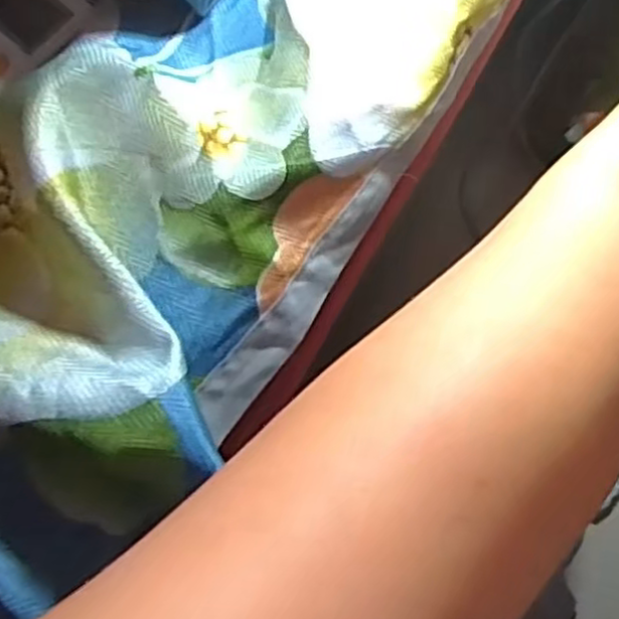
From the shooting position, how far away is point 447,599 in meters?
0.158

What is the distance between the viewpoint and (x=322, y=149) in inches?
11.59

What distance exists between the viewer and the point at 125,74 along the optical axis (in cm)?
29.7

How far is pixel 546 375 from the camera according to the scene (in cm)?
17.5

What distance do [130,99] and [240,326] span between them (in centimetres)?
10.2

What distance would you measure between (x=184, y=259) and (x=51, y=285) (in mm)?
49

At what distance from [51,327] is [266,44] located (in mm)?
142

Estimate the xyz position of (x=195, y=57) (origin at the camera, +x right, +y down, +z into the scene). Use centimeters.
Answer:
(-4.8, -11.0, 31.2)

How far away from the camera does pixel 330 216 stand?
314mm

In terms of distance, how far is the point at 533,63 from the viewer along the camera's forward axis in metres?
0.651

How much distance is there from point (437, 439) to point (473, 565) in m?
0.027

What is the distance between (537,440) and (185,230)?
182mm

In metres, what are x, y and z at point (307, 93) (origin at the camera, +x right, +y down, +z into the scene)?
(0.000, -0.091, 0.294)

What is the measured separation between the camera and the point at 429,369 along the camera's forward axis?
0.182 m

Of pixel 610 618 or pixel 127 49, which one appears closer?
pixel 127 49

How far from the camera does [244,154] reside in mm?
298

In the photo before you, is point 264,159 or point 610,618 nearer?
point 264,159

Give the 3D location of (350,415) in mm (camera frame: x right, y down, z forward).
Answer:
(12, 25, 182)

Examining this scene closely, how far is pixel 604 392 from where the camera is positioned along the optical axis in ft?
0.583

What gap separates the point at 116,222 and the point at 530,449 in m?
0.204
